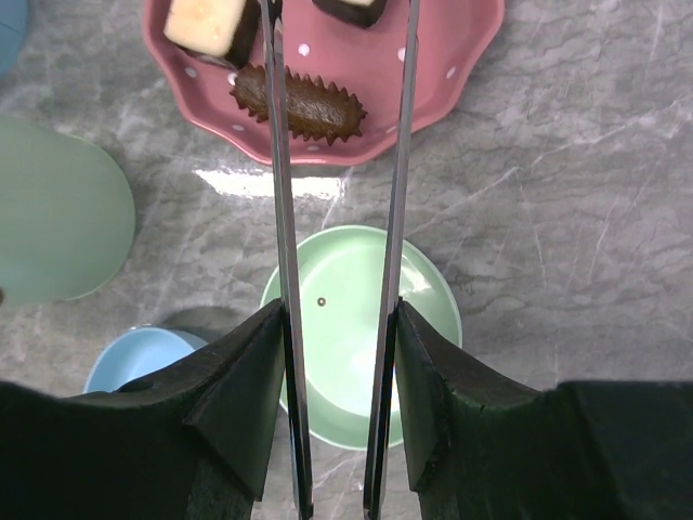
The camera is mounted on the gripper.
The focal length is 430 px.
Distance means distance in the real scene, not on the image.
Question: How far would I have to move to get from the spot at [229, 309] to the spot at [661, 427] in a straight line?
Answer: Taking depth into account, the spot at [229, 309] and the spot at [661, 427] are 9.8 inches apart.

Question: the spot at [437, 497] further than 1 inch from cam
Yes or no?
Answer: yes

Question: How far apart are the spot at [427, 498] and the spot at [437, 497] in real space, point to point?
Answer: Measured in 3D, the distance from the spot at [427, 498] to the spot at [437, 497] is 0.3 inches.

Question: Estimate the camera's range to the spot at [652, 264].
Answer: The image puts the spot at [652, 264] at a depth of 9.0 inches.

Question: is the camera less than 4.5 inches away from the spot at [229, 309]
Yes or no?
Answer: no

